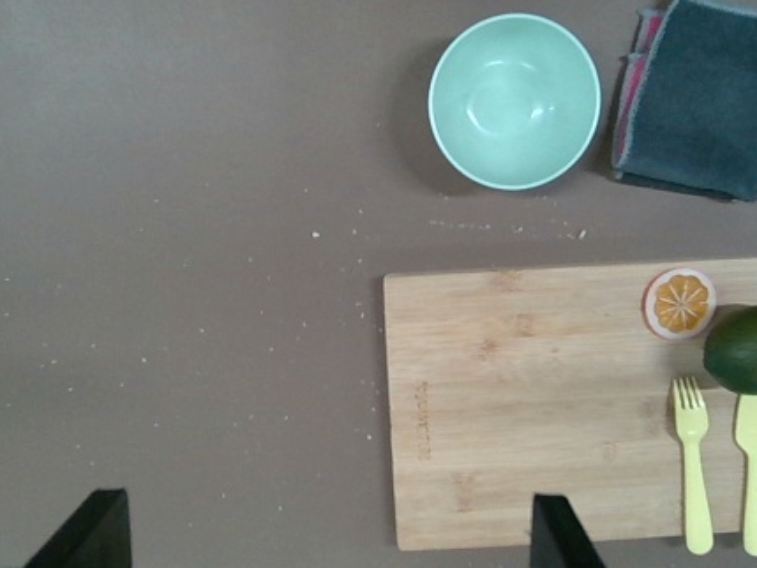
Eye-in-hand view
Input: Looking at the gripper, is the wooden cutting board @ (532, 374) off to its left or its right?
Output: Right.
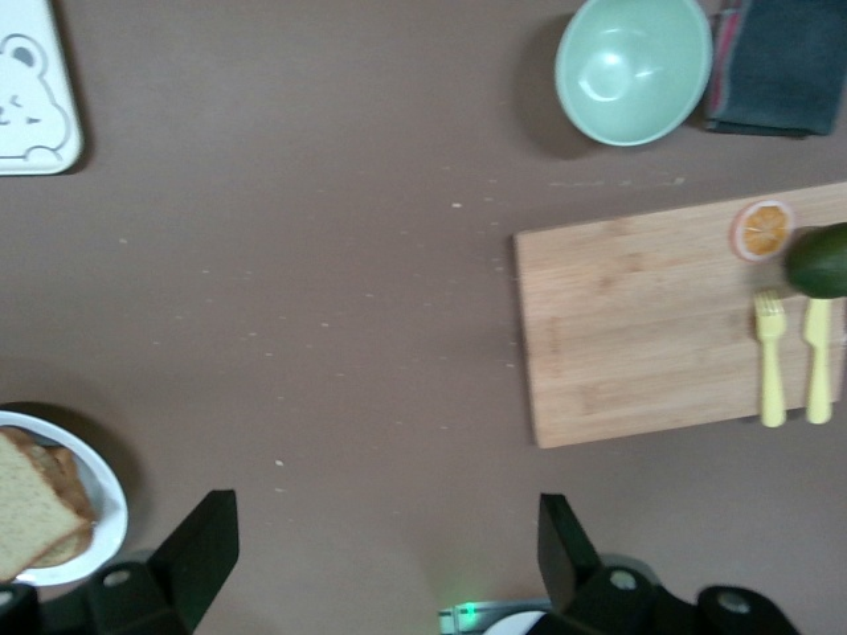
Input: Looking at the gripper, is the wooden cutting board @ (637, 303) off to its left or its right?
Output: Right.
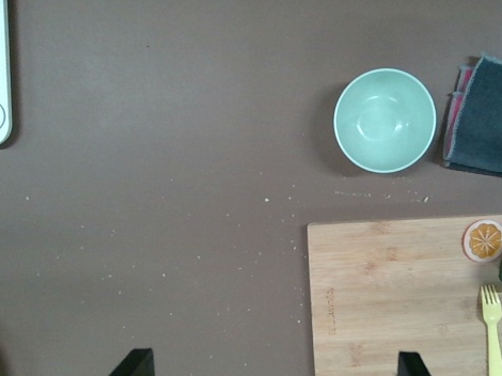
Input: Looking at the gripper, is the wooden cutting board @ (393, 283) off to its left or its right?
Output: Right.
